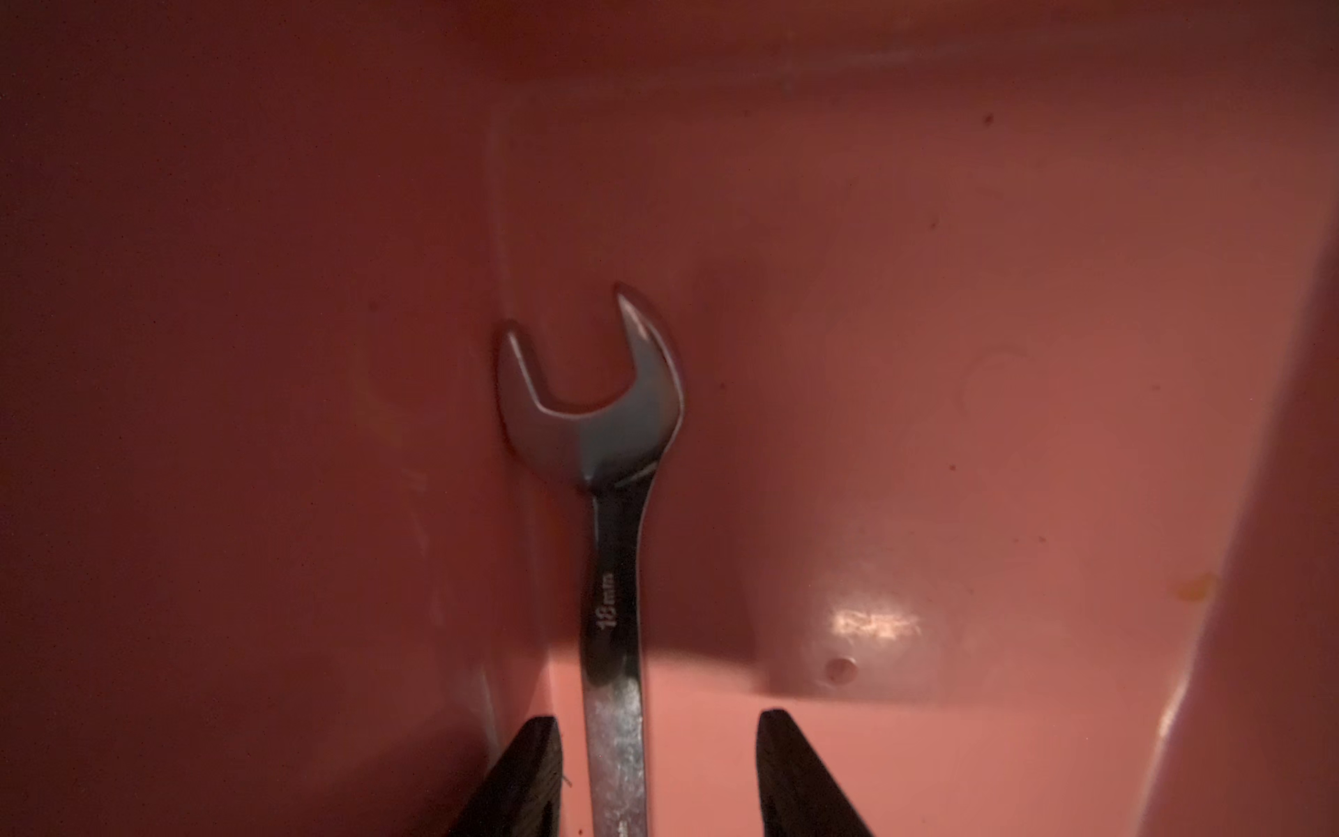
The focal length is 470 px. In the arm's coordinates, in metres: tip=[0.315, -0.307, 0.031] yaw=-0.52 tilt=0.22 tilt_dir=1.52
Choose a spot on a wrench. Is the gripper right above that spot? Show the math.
Wrench: pixel (613, 579)
Going straight down, the gripper lands at: (670, 646)
Gap right in the image ≈ -0.012 m
Gap up in the image ≈ 0.016 m
Image right, in the arm's axes = (cos(yaw), sin(yaw)) = (cos(-0.52), sin(-0.52)) = (0.868, -0.497)
Image up, in the arm's axes = (-sin(yaw), cos(yaw)) = (0.497, 0.868)
Move = gap right · image right + gap up · image up = -0.012 · (0.868, -0.497) + 0.016 · (0.497, 0.868) = (-0.002, 0.020) m
New position = tip + move = (0.315, -0.307) + (-0.002, 0.020) = (0.313, -0.287) m
Length of the move = √((-0.002)² + 0.020²) = 0.02010 m
Lined up (within 0.02 m)? 0.02010 ≥ 0.02, so no
